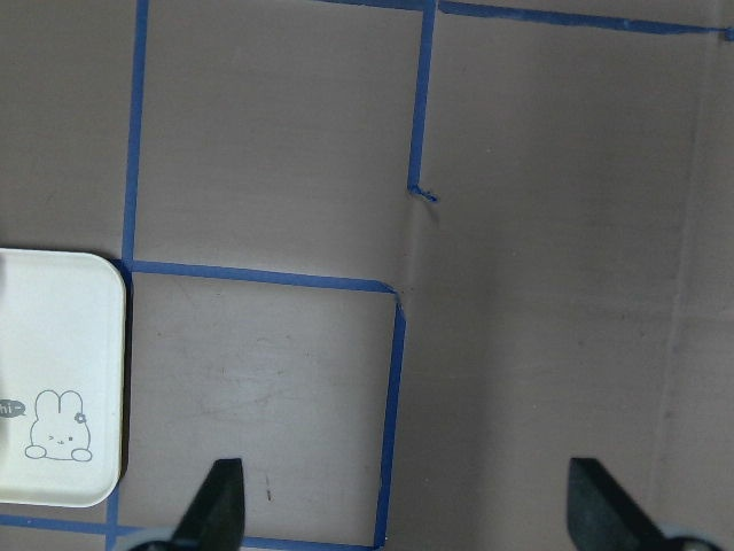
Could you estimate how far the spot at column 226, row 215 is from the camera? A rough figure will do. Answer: About 46 centimetres.
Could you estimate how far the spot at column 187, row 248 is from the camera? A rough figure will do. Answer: About 46 centimetres.
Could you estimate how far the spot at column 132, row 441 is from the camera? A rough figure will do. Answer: About 47 centimetres.
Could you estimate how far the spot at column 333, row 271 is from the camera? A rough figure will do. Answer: About 46 centimetres.
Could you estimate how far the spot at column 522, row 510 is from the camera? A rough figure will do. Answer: About 48 centimetres.
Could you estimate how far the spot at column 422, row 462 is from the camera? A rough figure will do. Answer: About 48 centimetres.
